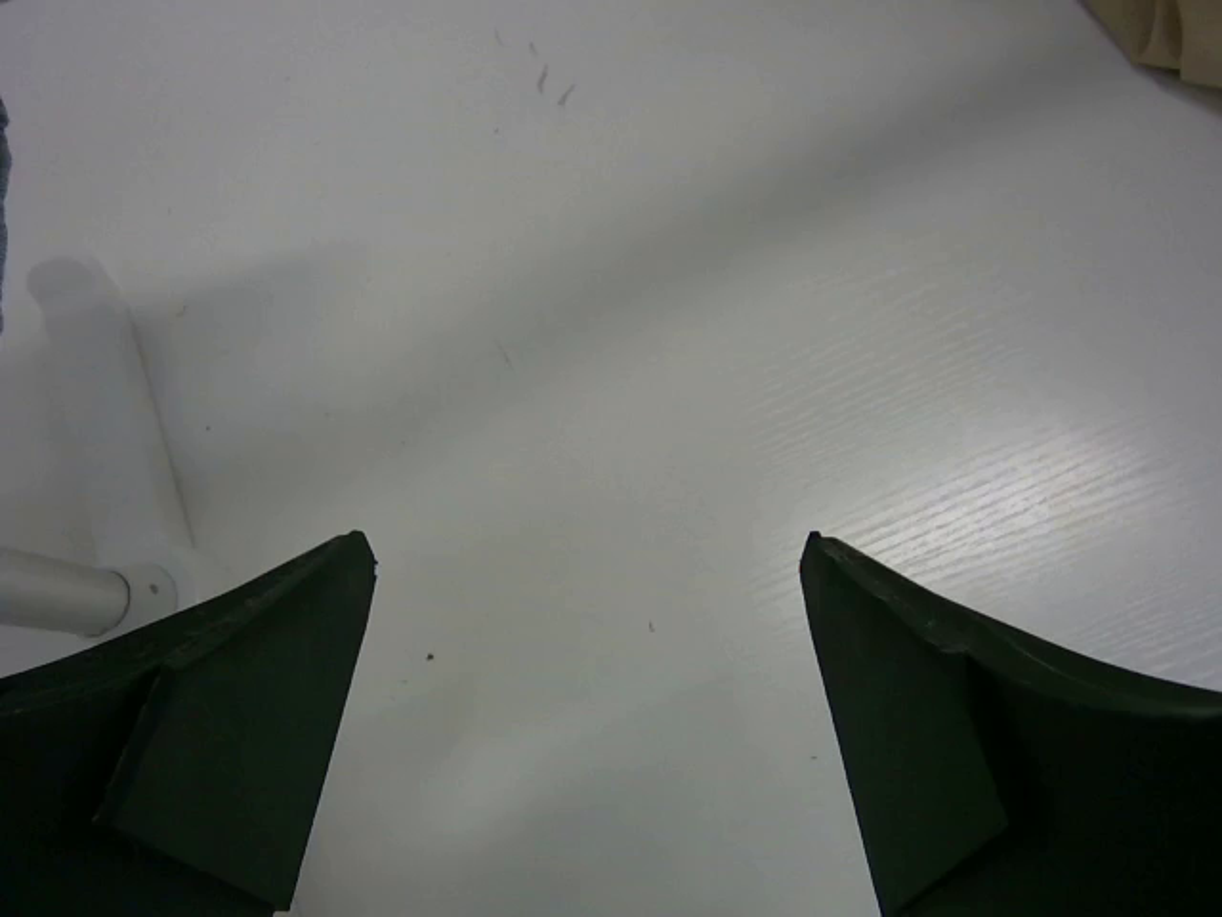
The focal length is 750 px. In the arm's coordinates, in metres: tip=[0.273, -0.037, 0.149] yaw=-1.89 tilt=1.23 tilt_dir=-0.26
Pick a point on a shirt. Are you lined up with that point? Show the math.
Shirt: at (1169, 35)
Where the gripper would land, going straight down: (659, 639)
Offset right in the picture ≈ 0.231 m
Offset up in the picture ≈ 0.247 m
Picture right, in the arm's axes = (cos(yaw), sin(yaw)) = (cos(-1.89), sin(-1.89)) = (-0.314, -0.949)
Picture up, in the arm's axes = (-sin(yaw), cos(yaw)) = (0.949, -0.314)
Move = offset right × picture right + offset up × picture up = 0.231 × (-0.314, -0.949) + 0.247 × (0.949, -0.314) = (0.162, -0.297) m
Goal = tip + move = (0.273, -0.037) + (0.162, -0.297) = (0.435, -0.334) m
Length of the move = √(0.162² + (-0.297)²) = 0.338 m
Lined up (within 0.02 m)? 0.338 ≥ 0.02, so no
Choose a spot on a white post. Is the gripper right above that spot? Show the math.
White post: at (115, 423)
Where the gripper would land, going straight down: (659, 639)
Offset right in the picture ≈ -0.231 m
Offset up in the picture ≈ 0.094 m
Picture right, in the arm's axes = (cos(yaw), sin(yaw)) = (cos(-1.89), sin(-1.89)) = (-0.314, -0.949)
Picture up, in the arm's axes = (-sin(yaw), cos(yaw)) = (0.949, -0.314)
Move = offset right × picture right + offset up × picture up = -0.231 × (-0.314, -0.949) + 0.094 × (0.949, -0.314) = (0.162, 0.190) m
Goal = tip + move = (0.273, -0.037) + (0.162, 0.190) = (0.435, 0.153) m
Length of the move = √(0.162² + 0.190²) = 0.250 m
Lined up (within 0.02 m)? 0.250 ≥ 0.02, so no
